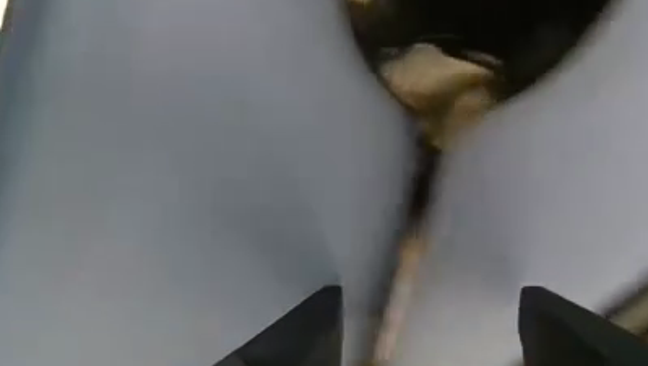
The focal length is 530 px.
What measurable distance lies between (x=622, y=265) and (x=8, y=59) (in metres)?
0.117

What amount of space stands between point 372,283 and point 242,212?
0.030 meters

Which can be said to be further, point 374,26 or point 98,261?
point 98,261

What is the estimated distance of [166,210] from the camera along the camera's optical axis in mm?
103

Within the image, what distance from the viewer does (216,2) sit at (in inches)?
3.36

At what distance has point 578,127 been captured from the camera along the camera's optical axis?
89mm

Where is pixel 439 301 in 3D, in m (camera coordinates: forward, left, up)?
(0.107, -0.024, -0.025)

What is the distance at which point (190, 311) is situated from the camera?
0.370 feet

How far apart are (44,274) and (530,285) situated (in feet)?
0.321

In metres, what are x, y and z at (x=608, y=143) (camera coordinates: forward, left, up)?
(0.091, -0.051, 0.007)

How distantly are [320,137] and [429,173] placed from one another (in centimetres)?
2.1

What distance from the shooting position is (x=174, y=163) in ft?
0.322

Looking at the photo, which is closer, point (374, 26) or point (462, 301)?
point (374, 26)

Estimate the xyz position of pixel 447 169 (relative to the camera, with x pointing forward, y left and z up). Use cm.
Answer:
(9.4, -2.3, 0.2)

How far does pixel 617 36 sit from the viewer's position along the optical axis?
8.3 cm

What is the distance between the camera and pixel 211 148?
9.6cm

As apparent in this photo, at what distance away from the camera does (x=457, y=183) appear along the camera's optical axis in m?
0.095

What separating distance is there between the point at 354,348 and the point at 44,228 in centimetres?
6.6

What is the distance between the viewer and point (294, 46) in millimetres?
88
